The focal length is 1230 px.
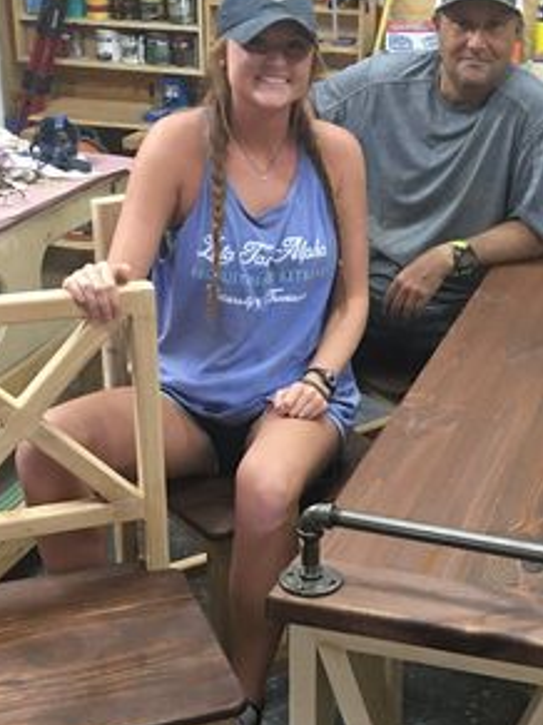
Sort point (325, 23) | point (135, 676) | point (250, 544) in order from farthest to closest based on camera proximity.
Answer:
1. point (325, 23)
2. point (250, 544)
3. point (135, 676)

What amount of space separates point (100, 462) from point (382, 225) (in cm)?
92

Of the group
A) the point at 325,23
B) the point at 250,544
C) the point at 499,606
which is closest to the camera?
the point at 499,606

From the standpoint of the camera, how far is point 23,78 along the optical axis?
203 inches

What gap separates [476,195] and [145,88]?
9.61ft

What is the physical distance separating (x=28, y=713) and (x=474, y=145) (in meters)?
1.46

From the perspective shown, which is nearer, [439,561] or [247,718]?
[439,561]

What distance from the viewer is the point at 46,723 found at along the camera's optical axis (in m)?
1.52

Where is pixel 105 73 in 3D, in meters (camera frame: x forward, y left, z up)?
(5.17, 0.68, 1.18)

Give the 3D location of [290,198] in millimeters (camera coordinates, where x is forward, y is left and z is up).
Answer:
(2155, -34, 284)

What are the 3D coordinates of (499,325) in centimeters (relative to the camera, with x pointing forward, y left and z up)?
(205, -38, 6)

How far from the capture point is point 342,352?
85.8 inches

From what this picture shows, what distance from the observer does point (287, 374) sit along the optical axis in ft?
7.12

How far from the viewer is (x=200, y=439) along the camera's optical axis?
84.0 inches

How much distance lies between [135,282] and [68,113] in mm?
3511

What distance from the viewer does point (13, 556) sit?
2.79 meters

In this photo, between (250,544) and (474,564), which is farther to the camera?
(250,544)

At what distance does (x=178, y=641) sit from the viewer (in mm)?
1676

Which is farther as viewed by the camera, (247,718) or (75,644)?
(247,718)

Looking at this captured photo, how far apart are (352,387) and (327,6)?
105 inches

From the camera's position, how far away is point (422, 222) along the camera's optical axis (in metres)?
2.54

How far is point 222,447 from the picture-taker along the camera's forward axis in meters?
2.17

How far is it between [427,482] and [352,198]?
0.81 metres
